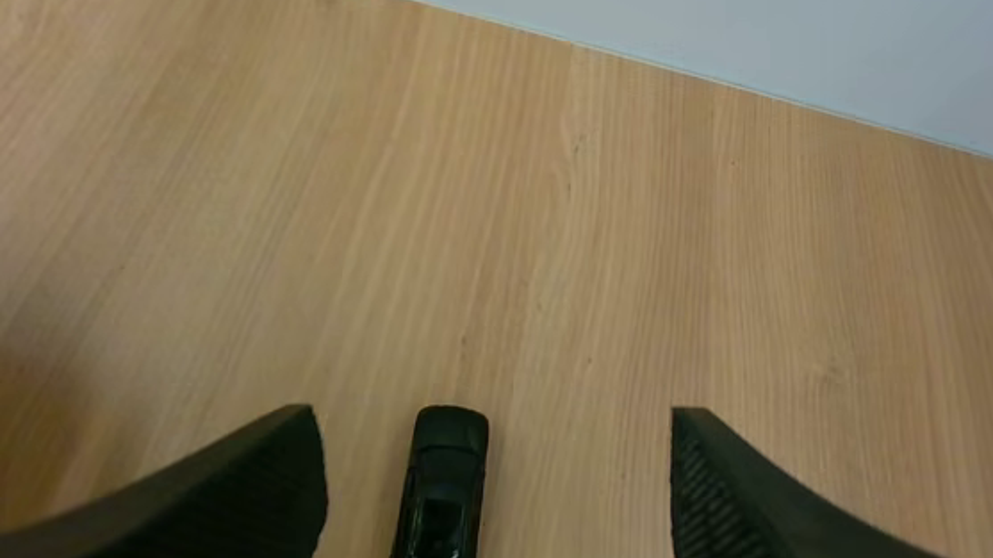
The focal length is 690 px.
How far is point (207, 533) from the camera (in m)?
0.084
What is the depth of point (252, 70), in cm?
32.4
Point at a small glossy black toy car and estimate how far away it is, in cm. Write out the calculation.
Position in the image: (437, 526)
Opposite edges: (402, 500), (479, 515)
Apparent span = √((479 - 402)² + (515 - 500)²) = 78 px
True span ≈ 2.6 cm
Distance = focal length · true span / apparent span = 690 · 2.6 / 78 = 23.0 cm
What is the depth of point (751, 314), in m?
0.321
